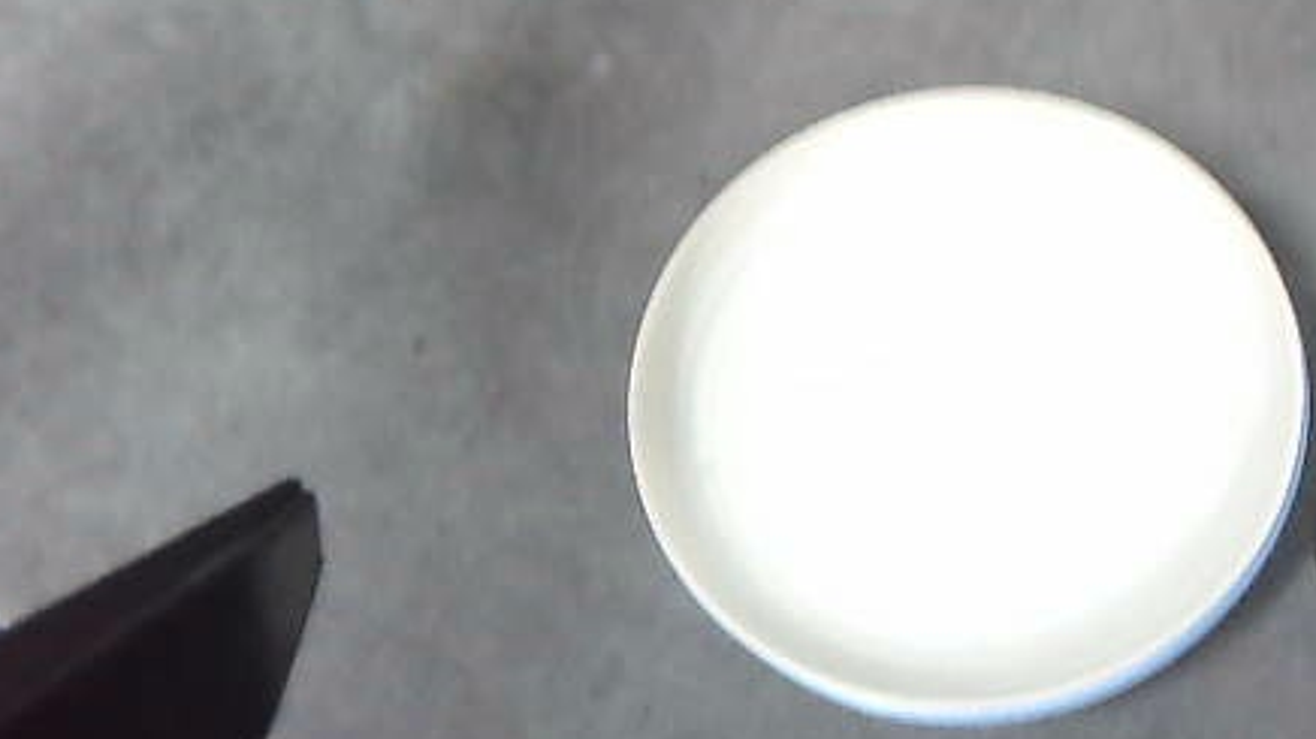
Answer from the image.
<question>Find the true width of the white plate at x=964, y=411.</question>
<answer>20.8 centimetres.</answer>
